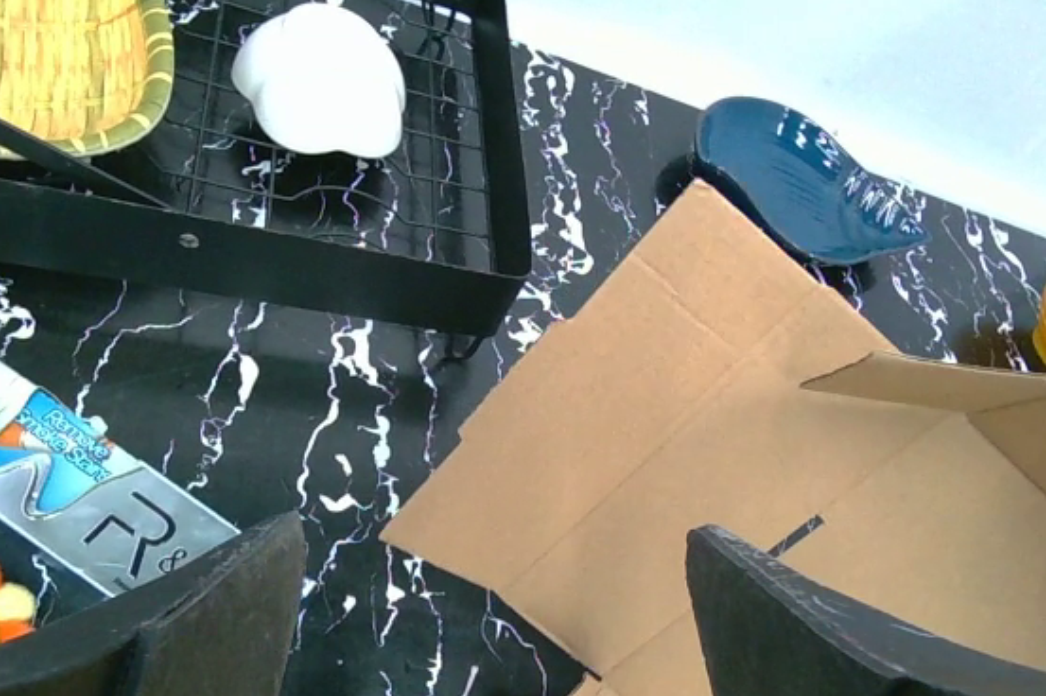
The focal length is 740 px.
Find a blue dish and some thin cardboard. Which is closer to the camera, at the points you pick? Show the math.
Blue dish: pixel (831, 212), depth ≈ 58.6 cm
Thin cardboard: pixel (659, 418), depth ≈ 26.4 cm
Depths: 26.4 < 58.6
Closer to the camera: thin cardboard
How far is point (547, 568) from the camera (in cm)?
30.9
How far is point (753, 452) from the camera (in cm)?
26.5
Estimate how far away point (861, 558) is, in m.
0.270
